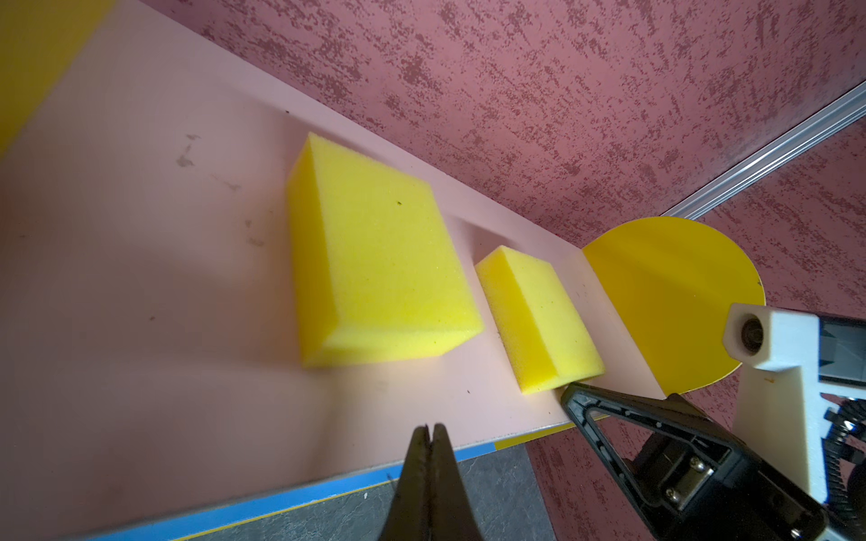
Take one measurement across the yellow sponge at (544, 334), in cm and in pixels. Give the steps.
Actual size ≈ 8.6 cm
Edges: (510, 249), (564, 383)
Apparent size = √((564 - 510)² + (383 - 249)²) = 144 px
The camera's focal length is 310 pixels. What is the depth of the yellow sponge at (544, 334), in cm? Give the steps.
Distance = focal length · actual size / apparent size = 310 · 8.6 / 144 = 18.5 cm
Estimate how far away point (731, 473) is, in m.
0.158
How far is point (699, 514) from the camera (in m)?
0.162
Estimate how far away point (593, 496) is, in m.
0.684
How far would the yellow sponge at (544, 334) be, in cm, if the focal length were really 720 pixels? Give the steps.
Distance = focal length · actual size / apparent size = 720 · 8.6 / 144 = 43.0 cm
